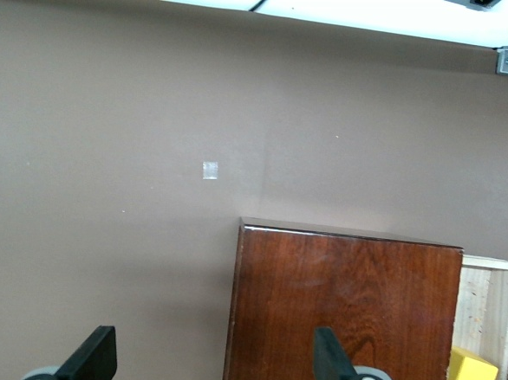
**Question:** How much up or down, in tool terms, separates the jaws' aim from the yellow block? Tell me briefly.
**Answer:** Should be 0.17 m down.

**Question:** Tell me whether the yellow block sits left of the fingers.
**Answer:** no

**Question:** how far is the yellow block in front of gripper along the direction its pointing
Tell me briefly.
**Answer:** Approximately 0.25 m.

